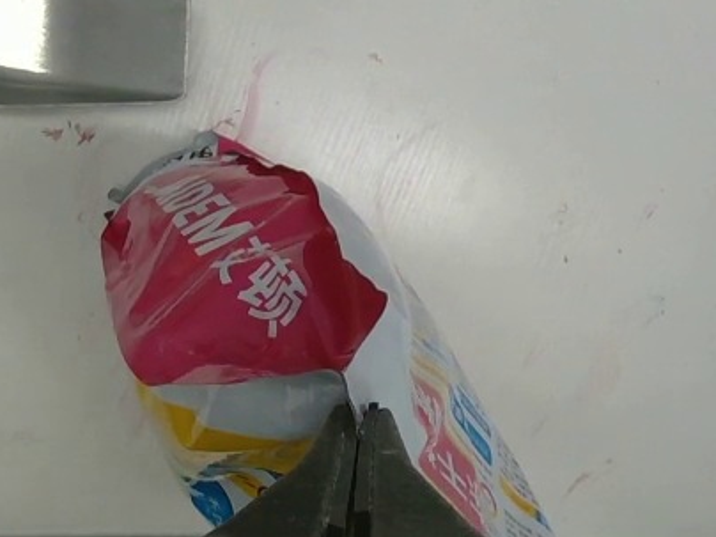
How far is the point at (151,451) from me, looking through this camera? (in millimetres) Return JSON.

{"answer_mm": 434}

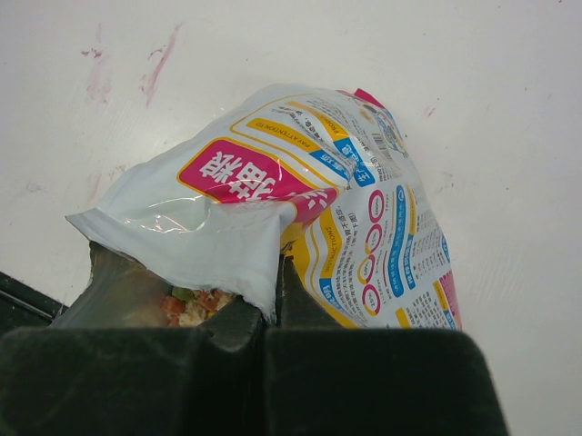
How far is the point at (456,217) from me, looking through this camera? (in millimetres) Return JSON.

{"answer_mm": 403}

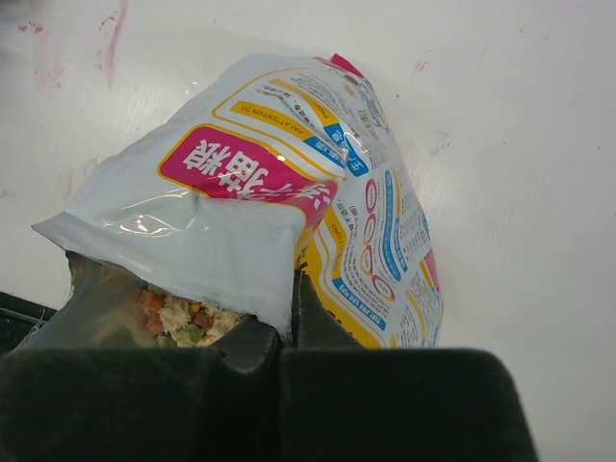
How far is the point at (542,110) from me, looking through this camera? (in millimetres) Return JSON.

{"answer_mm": 412}

